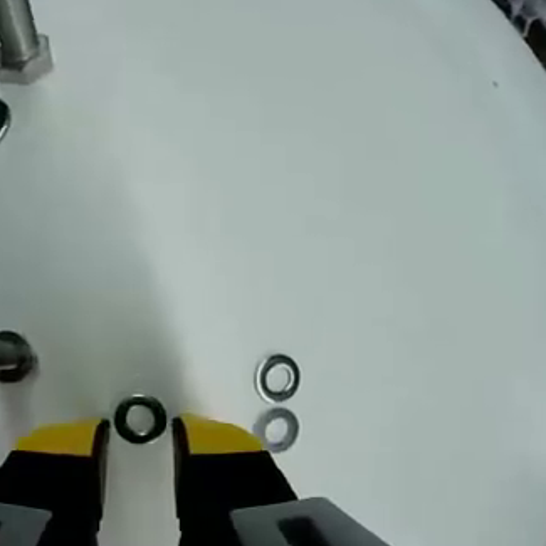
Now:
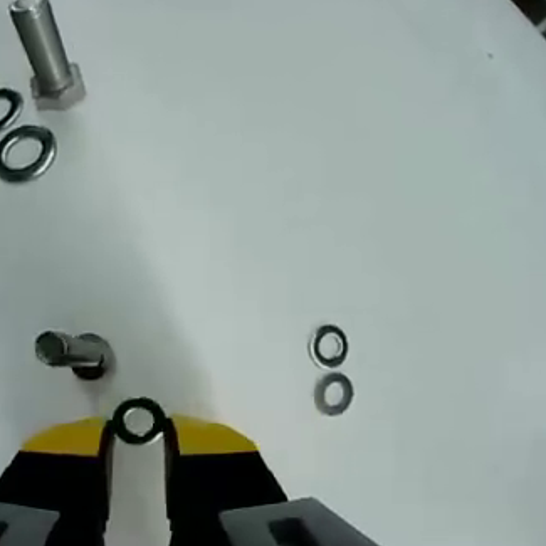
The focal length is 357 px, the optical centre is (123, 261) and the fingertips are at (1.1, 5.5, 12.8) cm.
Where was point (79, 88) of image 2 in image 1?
[46, 60]
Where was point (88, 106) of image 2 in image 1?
[53, 81]
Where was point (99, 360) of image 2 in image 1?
[18, 362]
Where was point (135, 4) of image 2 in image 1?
out of view
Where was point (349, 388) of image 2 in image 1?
[295, 424]
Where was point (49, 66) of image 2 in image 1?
[14, 34]
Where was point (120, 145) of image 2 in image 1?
[78, 126]
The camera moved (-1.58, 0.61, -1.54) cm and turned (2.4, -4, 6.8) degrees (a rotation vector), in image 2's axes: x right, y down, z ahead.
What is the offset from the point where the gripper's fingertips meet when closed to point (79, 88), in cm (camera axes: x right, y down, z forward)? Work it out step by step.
Match in image 1: (46, 60)
Lens distortion: too large to triangulate
Depth by eye ≈ 18.5 cm
Right of the camera ≈ -2.5 cm
Down from the camera ≈ -9.9 cm
From the fingertips = (right, down, depth) - fingertips = (-2.5, -9.9, 18.5) - (1.1, 5.5, 12.8) = (-3.6, -15.4, 5.7) cm
Between the fingers? no
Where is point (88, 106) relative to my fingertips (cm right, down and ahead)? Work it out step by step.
Match in image 1: (53, 81)
Lens distortion: too large to triangulate
Depth by eye ≈ 18.9 cm
Right of the camera ≈ -2.0 cm
Down from the camera ≈ -8.8 cm
From the fingertips = (right, down, depth) - fingertips = (-2.0, -8.8, 18.9) - (1.1, 5.5, 12.8) = (-3.1, -14.3, 6.1) cm
Between the fingers? no
